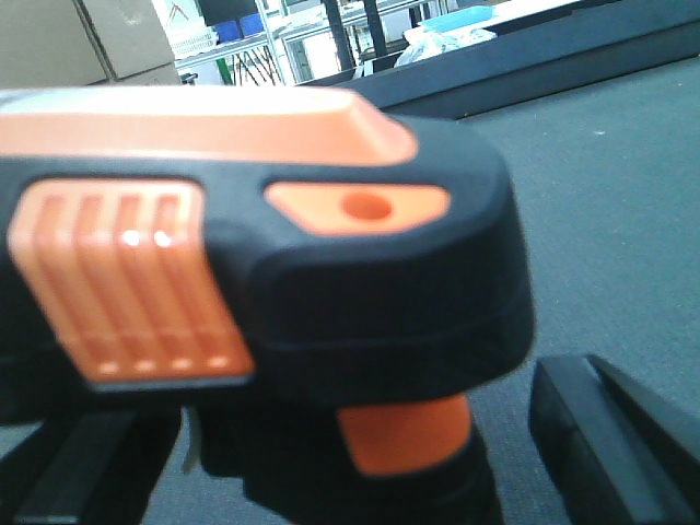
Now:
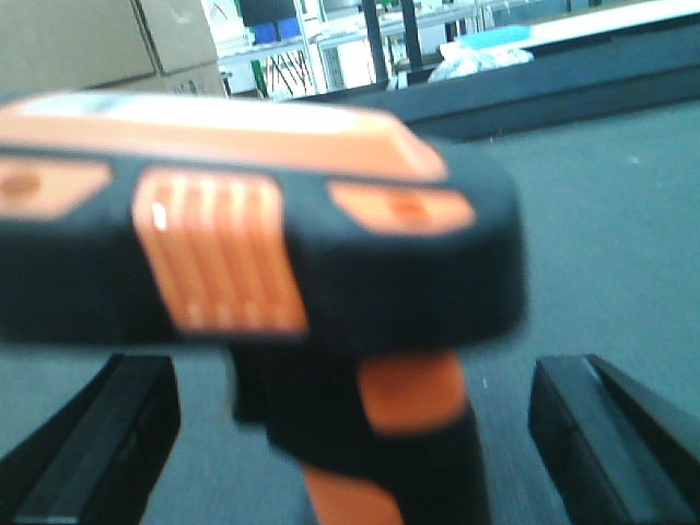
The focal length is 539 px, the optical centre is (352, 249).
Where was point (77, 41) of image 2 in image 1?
[21, 51]
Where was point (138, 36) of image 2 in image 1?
[85, 42]
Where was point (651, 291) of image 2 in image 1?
[623, 268]
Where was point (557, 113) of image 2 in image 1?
[521, 91]
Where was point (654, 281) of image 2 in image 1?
[626, 257]
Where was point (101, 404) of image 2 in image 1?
on the gripper
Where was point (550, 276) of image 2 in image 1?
hidden
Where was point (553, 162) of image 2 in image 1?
[520, 141]
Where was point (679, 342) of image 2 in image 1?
[655, 320]
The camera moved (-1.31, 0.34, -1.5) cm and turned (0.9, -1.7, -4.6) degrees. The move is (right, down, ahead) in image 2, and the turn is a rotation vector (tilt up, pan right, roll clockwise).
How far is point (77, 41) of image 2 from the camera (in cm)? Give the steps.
In image 1: (21, 51)
Lens distortion: small
Without the rotation = (21, 51) rotated by (-0.9, 1.7, 4.6) degrees = (61, 39)
Disparity in x = 61 - 77 = -16 px
Pixels from centre = 61 - 352 = -291 px
Depth = (focal length * move right - pixels from centre * move ahead) / disparity = (539 * (-1.31) - (-291) * (-1.5)) / (-16) = (-706.09 - 436.5) / (-16) = -1142.59 / (-16) = 71.4 cm
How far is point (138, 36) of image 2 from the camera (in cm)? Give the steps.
In image 1: (85, 42)
Lens distortion: small
Without the rotation = (85, 42) rotated by (-0.9, 1.7, 4.6) degrees = (123, 35)
Disparity in x = 123 - 138 = -15 px
Pixels from centre = 123 - 352 = -229 px
Depth = (focal length * move right - pixels from centre * move ahead) / disparity = (539 * (-1.31) - (-229) * (-1.5)) / (-15) = (-706.09 - 343.5) / (-15) = -1049.59 / (-15) = 70.0 cm
